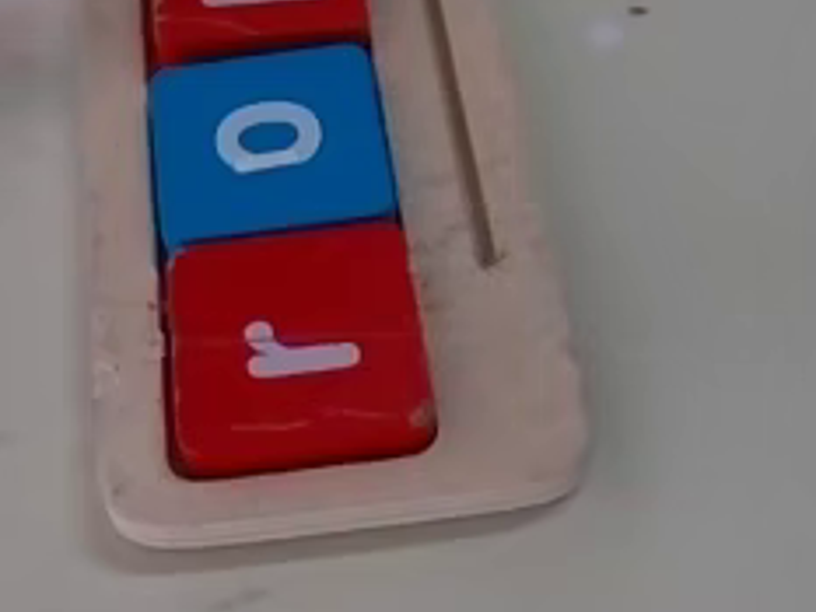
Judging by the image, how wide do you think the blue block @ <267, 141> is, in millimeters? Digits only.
31
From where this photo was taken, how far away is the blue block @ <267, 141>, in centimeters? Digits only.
18.3
